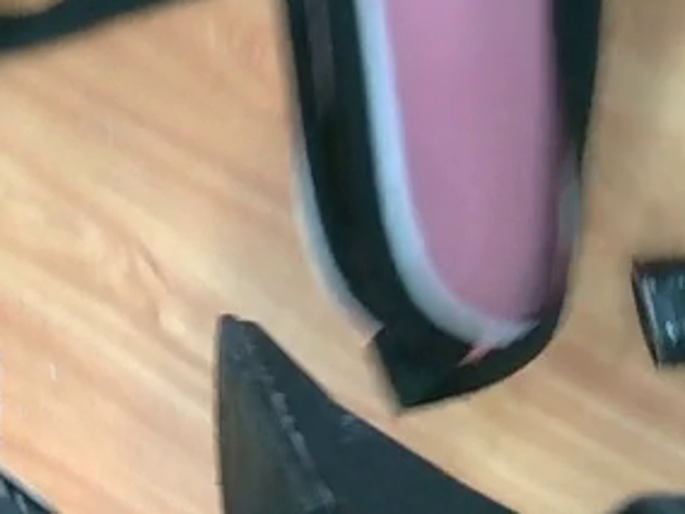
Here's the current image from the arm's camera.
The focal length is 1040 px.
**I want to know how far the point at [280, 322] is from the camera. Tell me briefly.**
Close to 0.33 metres.

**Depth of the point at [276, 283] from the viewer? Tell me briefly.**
That's 0.33 metres.

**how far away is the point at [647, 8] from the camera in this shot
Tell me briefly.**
Roughly 0.33 metres from the viewpoint.

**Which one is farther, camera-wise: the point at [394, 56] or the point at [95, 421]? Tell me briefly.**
That's the point at [95, 421].

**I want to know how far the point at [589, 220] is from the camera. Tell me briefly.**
About 0.32 metres.

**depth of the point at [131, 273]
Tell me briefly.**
The point at [131, 273] sits about 0.34 metres away.

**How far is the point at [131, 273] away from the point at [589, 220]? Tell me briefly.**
Best guess: 0.14 metres.

